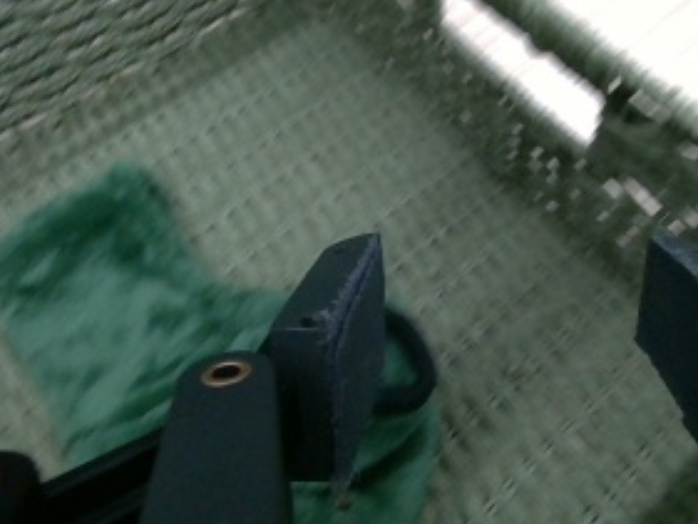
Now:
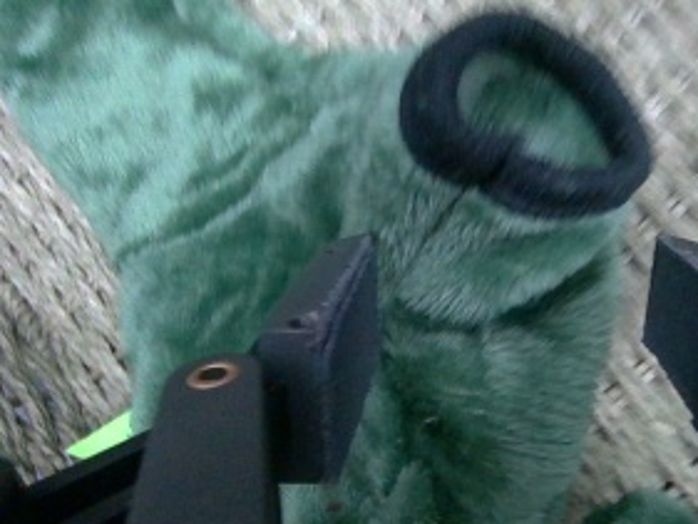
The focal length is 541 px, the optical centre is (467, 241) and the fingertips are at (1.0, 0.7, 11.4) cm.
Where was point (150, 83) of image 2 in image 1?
[115, 306]
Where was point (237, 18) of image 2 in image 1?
[189, 264]
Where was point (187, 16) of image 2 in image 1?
[152, 261]
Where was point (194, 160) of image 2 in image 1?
[141, 365]
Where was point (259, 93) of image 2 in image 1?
[198, 316]
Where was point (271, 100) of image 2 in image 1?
[206, 322]
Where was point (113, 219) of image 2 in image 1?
[69, 409]
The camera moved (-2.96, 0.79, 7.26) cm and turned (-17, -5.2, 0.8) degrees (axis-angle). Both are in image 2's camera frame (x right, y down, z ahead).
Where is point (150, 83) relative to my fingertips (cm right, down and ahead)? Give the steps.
Match in image 1: (115, 306)
Lens distortion: small
Corrected for the turn = (115, 306) rotated by (17, 5.2, -0.8) degrees = (179, 149)
Parallax in y = 149 − 83 = 66 px
Pixels from centre = 149 − 241 = -92 px
Depth = (focal length × move down − pixels from centre × move ahead) / parallax = (541 × 0.79 − (-92) × 7.26) / 66 = (427.39 − (-667.92)) / 66 = 1095.31 / 66 = 16.6 cm
Right of the camera = (x − centre x) × depth / focal length = (150 − 467) × 16.6 / 541 = -9.7 cm
Down from the camera = (y − centre y) × depth / focal length = (83 − 241) × 16.6 / 541 = -4.8 cm
Offset = (right, down, depth) − fingertips = (-9.7, -4.8, 16.6) − (1.0, 0.7, 11.4) = (-10.7, -5.5, 5.2) cm
Between the fingers? no
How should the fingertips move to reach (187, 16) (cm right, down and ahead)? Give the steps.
Match in image 1: (152, 261)
Lens distortion: small
Corrected for the turn = (152, 261) rotated by (17, 5.2, -0.8) degrees = (205, 104)
Parallax in y = 104 − 16 = 88 px
Pixels from centre = 104 − 241 = -137 px
Depth = (focal length × move down − pixels from centre × move ahead) / parallax = (541 × 0.79 − (-137) × 7.26) / 88 = (427.39 − (-994.62)) / 88 = 1422.01 / 88 = 16.2 cm
Right of the camera = (x − centre x) × depth / focal length = (187 − 467) × 16.2 / 541 = -8.4 cm
Down from the camera = (y − centre y) × depth / focal length = (16 − 241) × 16.2 / 541 = -6.7 cm
Offset = (right, down, depth) − fingertips = (-8.4, -6.7, 16.2) − (1.0, 0.7, 11.4) = (-9.4, -7.4, 4.8) cm
Between the fingers? no
